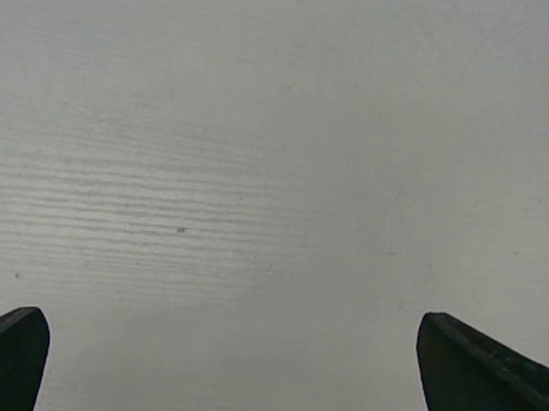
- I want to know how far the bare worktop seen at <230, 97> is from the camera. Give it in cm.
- The depth is 30.1 centimetres.
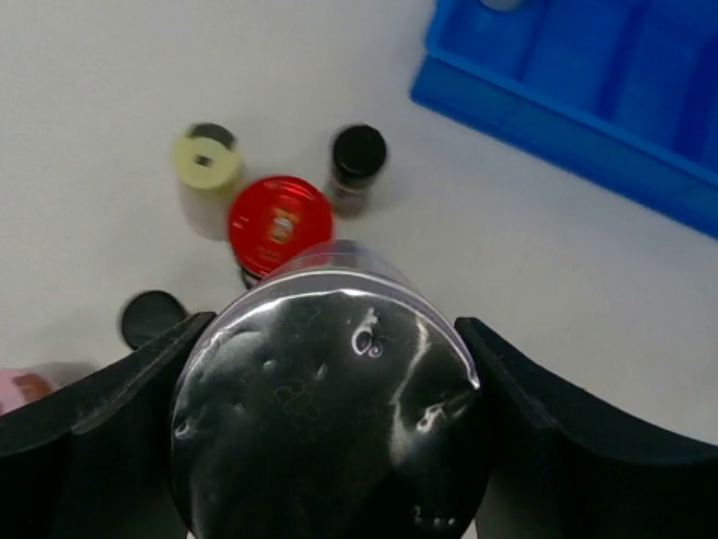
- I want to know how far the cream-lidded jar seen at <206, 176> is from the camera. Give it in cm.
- The depth is 38.5 centimetres.
